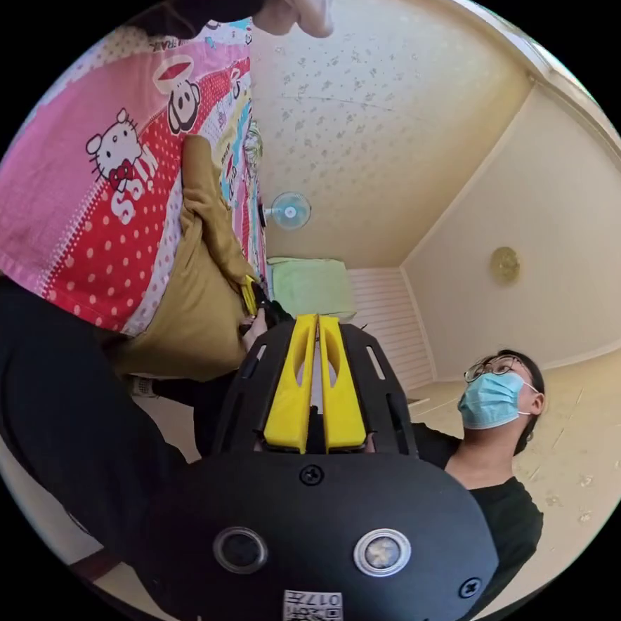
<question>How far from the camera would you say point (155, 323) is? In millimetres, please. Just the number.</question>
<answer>193</answer>
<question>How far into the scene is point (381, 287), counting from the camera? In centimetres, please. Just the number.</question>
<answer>305.6</answer>
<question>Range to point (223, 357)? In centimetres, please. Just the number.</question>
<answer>40.1</answer>
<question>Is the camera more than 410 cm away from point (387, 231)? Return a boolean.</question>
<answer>false</answer>
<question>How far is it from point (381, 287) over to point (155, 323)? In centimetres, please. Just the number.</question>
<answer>317.4</answer>
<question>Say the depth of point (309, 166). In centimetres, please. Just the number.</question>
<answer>139.3</answer>
